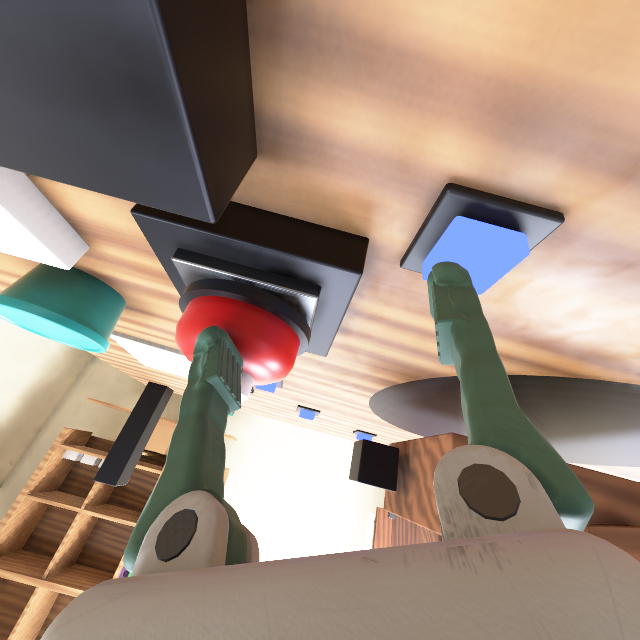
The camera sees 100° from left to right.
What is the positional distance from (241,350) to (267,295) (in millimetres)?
34

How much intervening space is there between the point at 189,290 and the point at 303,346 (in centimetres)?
8.2

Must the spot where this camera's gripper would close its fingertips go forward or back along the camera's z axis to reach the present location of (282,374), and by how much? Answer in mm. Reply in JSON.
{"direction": "forward", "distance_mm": 36}

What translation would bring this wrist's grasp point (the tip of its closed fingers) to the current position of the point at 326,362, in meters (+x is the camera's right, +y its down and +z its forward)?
(0.005, 0.055, 0.206)

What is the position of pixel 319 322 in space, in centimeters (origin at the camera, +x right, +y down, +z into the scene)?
(0.0, 0.2, 19.8)

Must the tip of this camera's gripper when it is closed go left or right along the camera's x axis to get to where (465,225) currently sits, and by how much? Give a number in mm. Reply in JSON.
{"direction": "right", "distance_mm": 63}

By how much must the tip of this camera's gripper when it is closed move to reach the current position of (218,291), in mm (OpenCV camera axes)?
(-60, -16, 14)

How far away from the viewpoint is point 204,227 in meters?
0.142

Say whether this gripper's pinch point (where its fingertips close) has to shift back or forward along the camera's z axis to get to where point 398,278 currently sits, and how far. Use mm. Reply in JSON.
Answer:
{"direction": "forward", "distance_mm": 43}

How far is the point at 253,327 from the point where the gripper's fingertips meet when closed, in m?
0.043

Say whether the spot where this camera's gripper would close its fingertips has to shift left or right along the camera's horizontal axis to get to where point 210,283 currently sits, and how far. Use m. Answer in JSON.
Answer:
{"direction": "left", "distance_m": 0.066}

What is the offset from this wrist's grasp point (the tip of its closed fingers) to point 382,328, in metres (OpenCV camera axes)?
(0.053, 0.008, 0.103)

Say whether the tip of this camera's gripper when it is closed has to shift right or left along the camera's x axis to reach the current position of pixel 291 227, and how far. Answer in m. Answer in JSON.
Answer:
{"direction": "left", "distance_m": 0.019}

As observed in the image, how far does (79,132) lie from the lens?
0.269 feet

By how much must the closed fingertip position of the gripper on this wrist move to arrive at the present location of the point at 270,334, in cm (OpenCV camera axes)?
(-3.2, 0.9, 1.8)

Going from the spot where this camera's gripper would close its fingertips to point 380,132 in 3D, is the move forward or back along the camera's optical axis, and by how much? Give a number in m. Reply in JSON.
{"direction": "back", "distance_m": 0.028}

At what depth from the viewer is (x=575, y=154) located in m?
0.100

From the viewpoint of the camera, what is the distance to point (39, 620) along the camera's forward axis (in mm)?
2002

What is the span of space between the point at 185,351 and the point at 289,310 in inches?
2.66

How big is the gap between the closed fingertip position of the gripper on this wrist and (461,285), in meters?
0.063
